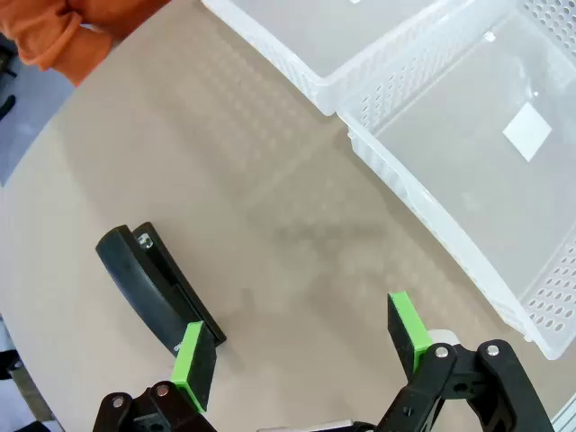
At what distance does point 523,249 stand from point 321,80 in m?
0.21

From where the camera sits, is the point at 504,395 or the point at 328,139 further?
the point at 328,139

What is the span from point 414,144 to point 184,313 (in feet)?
0.71

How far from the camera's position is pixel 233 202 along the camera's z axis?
259mm

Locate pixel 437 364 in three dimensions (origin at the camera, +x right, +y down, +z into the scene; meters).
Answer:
(0.043, 0.042, 0.082)

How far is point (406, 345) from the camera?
0.10m

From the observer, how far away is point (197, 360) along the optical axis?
10.7 centimetres

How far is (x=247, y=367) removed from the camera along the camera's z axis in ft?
0.80

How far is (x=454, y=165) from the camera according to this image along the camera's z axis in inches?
9.19

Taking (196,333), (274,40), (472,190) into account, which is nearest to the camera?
(196,333)

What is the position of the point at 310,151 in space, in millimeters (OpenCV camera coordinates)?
(18, -55, 254)

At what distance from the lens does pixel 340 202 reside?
0.810 ft

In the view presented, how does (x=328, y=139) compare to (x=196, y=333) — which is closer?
(x=196, y=333)

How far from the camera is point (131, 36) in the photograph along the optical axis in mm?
299

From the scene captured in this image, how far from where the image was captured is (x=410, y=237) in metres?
0.24

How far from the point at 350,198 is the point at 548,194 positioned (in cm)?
18.0

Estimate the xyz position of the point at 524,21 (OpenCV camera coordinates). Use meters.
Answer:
(0.253, -0.214, 0.234)

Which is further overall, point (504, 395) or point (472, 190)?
point (472, 190)

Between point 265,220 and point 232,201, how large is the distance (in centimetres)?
3.1

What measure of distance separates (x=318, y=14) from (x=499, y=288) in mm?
272

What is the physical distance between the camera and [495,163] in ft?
0.75

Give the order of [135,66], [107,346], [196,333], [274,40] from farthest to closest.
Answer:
[135,66], [107,346], [274,40], [196,333]

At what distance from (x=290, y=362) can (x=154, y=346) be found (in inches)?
4.71
